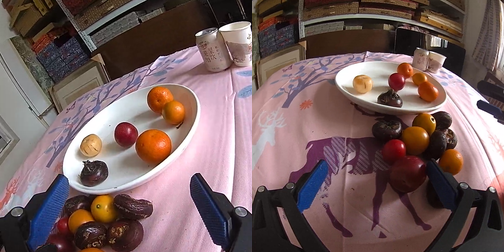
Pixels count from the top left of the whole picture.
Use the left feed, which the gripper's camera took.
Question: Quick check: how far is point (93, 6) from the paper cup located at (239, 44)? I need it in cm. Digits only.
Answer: 111.1

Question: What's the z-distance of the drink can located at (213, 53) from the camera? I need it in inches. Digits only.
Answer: 12.2

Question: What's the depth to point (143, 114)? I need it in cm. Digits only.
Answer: 34.9

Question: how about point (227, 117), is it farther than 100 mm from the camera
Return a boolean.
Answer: true

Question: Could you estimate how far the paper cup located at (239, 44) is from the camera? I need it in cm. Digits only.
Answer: 26.1

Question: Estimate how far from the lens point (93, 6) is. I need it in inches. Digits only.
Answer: 40.0

